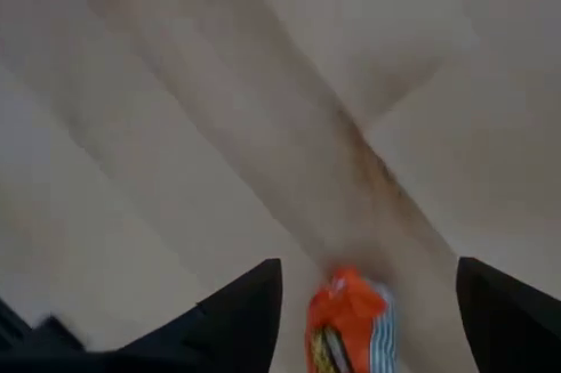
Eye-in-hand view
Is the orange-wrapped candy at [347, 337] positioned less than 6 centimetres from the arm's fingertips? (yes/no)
Yes
